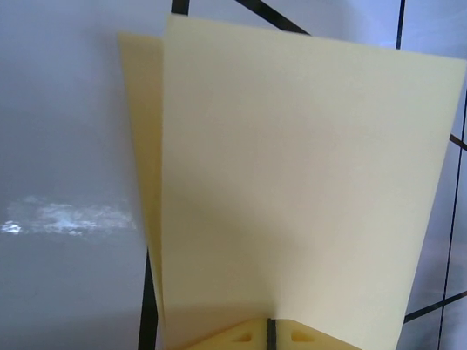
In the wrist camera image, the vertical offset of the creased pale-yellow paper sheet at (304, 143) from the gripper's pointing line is 47 millimetres up.
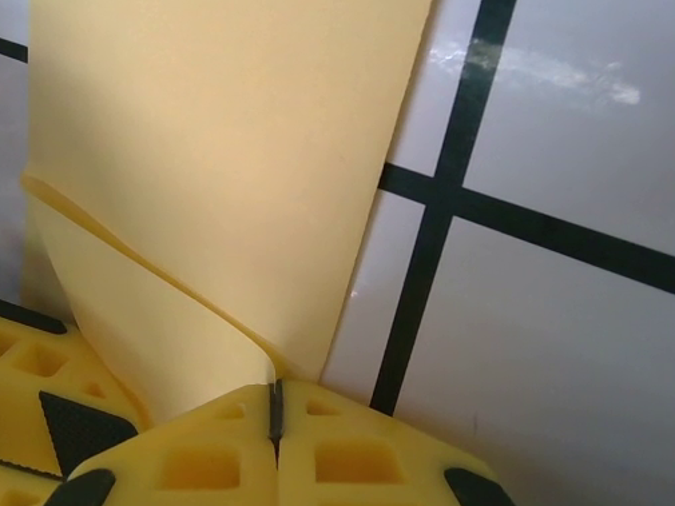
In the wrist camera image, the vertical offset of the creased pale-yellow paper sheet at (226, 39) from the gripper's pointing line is 60 millimetres up.
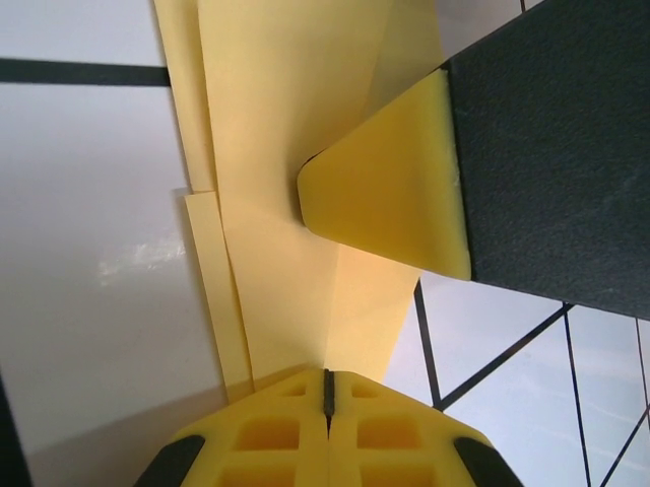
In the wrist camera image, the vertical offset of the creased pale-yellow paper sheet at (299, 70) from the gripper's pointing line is 67 millimetres up.
